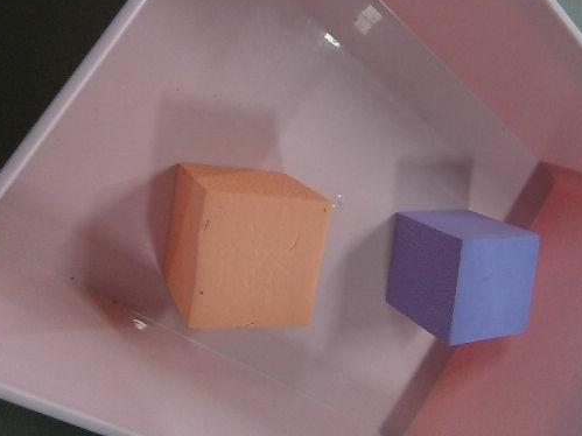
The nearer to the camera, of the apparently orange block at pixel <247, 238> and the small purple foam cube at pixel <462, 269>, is the apparently orange block.
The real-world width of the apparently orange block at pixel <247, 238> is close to 77 millimeters.
